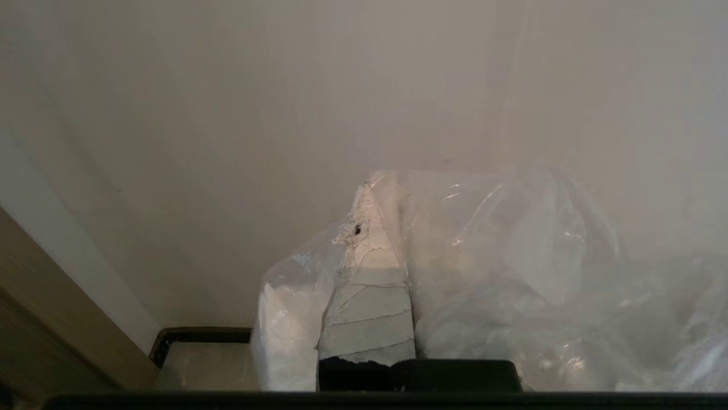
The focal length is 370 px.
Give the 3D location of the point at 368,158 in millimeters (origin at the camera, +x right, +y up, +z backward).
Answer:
(7, 66, -504)

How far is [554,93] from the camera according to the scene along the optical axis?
43.7 cm

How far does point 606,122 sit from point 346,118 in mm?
328

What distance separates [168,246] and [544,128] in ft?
2.028

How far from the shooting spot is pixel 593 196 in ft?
1.740

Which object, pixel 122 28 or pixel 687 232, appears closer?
pixel 122 28

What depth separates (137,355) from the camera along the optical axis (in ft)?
2.381

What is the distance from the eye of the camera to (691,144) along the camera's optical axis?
1.558 ft

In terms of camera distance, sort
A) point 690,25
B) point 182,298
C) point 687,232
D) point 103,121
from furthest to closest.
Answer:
point 182,298 → point 687,232 → point 103,121 → point 690,25

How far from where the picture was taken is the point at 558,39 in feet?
1.306

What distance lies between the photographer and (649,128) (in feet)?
1.515

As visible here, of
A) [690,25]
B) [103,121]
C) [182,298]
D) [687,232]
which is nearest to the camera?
[690,25]

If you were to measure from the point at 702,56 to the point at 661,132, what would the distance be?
94mm

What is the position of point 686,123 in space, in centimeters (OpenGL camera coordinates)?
(40.5, 10.5, -45.6)

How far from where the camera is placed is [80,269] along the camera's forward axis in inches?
24.12

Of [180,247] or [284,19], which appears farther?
[180,247]

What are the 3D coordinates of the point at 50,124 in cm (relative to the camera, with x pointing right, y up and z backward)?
(-42.3, 11.1, -49.5)

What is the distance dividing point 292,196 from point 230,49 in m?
0.216

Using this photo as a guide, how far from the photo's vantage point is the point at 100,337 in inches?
25.10

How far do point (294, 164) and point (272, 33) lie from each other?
173 millimetres

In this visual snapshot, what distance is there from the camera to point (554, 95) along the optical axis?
438mm

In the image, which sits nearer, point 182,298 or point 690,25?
point 690,25

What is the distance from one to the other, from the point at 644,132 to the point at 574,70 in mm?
141
